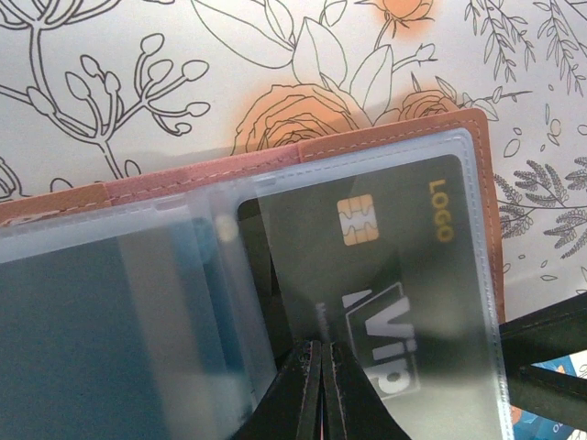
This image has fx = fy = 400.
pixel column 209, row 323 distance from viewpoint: 3.4 inches
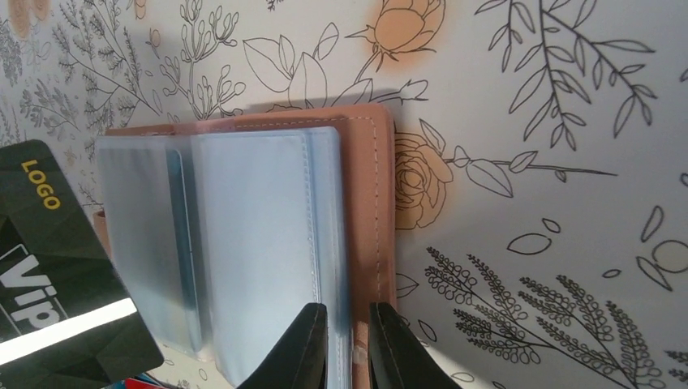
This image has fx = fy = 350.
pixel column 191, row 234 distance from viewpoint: 5.4 inches
